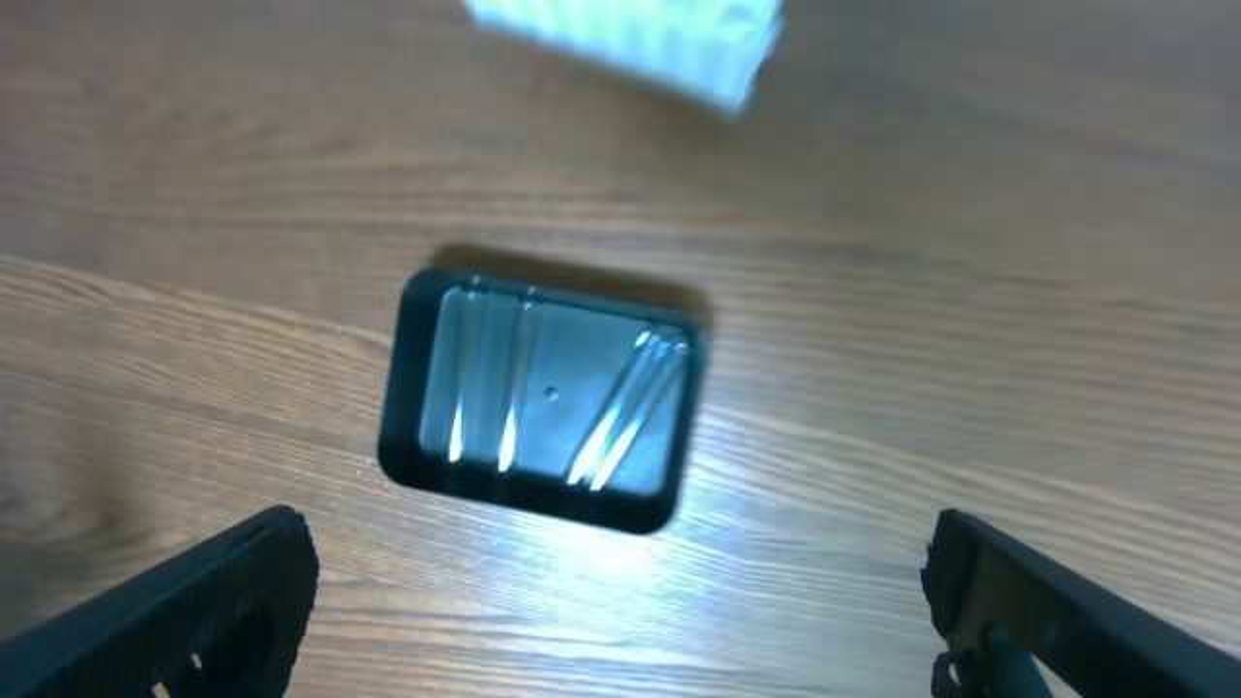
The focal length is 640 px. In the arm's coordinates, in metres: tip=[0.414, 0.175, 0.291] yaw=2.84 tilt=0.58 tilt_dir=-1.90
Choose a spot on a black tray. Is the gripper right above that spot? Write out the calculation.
Black tray: at (398, 419)
Spot straight below the gripper: (652, 393)
Gap right in the picture ≈ -0.155 m
Gap up in the picture ≈ -0.014 m
Picture right, in the arm's axes = (cos(yaw), sin(yaw)) = (cos(2.84), sin(2.84)) = (-0.955, 0.297)
Picture up, in the arm's axes = (-sin(yaw), cos(yaw)) = (-0.297, -0.955)
Move = gap right · picture right + gap up · picture up = -0.155 · (-0.955, 0.297) + (-0.014) · (-0.297, -0.955) = (0.152, -0.033) m
Target = tip + move = (0.414, 0.175) + (0.152, -0.033) = (0.566, 0.142) m
Distance to move = √(0.152² + (-0.033)²) = 0.156 m
Lined up (within 0.02 m)? 0.156 ≥ 0.02, so no
